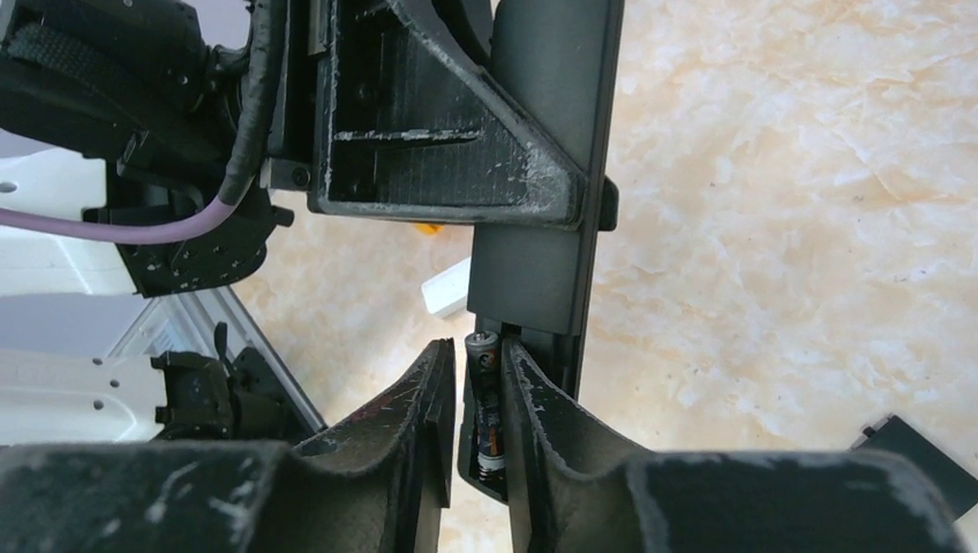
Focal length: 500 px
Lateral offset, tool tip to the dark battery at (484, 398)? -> Close to 3 mm to the right.
